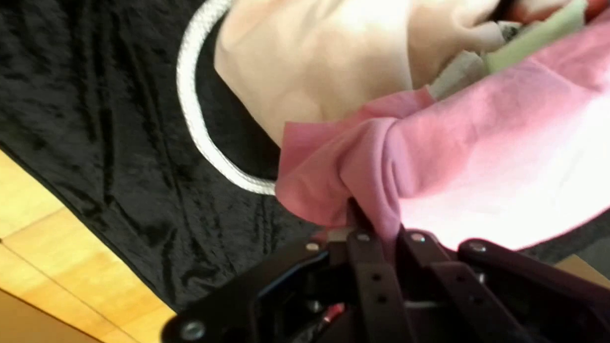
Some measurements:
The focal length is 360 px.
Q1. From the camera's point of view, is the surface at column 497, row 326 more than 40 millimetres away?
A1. Yes

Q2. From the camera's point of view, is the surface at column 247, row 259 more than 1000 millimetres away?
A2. No

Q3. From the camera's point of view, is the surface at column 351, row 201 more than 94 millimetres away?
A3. Yes

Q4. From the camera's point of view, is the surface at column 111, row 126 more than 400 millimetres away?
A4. No

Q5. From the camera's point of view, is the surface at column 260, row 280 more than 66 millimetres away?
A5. Yes

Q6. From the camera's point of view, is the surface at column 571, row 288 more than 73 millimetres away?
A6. Yes

